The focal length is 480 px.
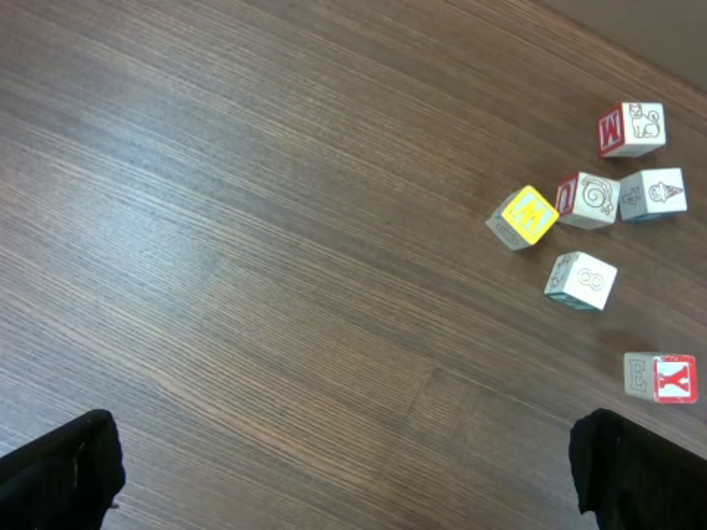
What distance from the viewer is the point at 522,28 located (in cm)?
36.3

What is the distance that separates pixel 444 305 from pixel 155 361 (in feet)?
0.647

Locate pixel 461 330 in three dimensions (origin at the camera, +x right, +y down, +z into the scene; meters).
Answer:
(0.075, 0.046, 0.332)

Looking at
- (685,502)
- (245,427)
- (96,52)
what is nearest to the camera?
(685,502)

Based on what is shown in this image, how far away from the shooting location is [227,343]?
318 mm

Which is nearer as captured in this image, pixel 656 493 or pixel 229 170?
pixel 656 493

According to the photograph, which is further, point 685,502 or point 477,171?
point 477,171

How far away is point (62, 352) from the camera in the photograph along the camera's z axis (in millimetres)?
309

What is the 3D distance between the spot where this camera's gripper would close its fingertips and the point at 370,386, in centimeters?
23.3

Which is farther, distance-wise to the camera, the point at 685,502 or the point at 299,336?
the point at 299,336

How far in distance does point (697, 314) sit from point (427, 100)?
25.3cm

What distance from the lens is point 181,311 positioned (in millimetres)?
318

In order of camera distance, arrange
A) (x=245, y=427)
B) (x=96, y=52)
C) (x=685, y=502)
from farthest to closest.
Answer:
(x=96, y=52) → (x=245, y=427) → (x=685, y=502)

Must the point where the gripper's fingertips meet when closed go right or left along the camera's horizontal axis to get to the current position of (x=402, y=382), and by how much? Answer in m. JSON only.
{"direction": "right", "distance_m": 0.034}

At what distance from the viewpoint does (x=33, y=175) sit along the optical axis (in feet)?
1.051

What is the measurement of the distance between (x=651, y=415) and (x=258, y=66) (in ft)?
1.231

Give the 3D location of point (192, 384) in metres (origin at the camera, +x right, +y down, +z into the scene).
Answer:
(-0.106, 0.079, 0.313)

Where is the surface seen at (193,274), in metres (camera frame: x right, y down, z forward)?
(-0.108, 0.007, 0.322)

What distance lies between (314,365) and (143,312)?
0.119m

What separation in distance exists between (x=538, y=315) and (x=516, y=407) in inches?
2.58

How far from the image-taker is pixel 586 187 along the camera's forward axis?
31.9cm

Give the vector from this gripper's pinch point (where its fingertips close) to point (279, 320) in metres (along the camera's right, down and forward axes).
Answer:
(-0.049, 0.003, 0.228)

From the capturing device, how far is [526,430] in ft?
1.075

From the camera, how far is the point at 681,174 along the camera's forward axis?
0.360 m

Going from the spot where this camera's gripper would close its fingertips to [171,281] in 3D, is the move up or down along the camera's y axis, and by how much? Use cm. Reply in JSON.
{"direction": "up", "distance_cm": 2.3}

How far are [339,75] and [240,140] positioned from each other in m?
0.086

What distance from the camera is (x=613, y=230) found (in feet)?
1.148
